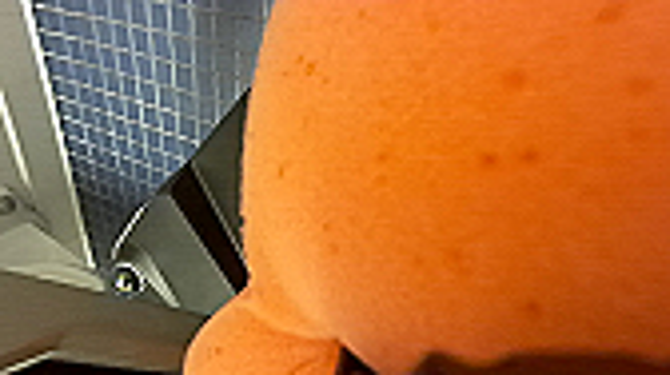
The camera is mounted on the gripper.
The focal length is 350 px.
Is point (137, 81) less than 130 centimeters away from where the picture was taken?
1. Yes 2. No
1
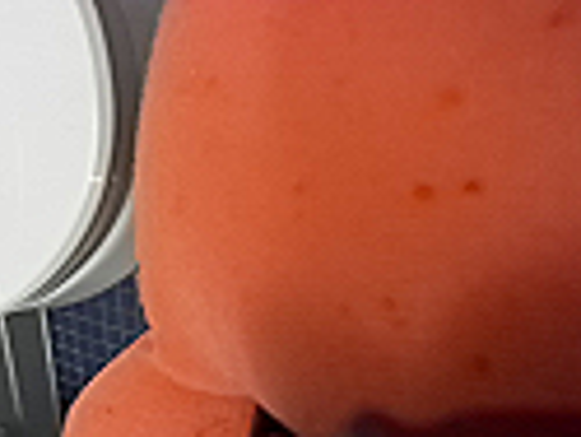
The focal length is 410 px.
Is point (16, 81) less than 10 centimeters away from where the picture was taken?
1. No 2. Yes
1
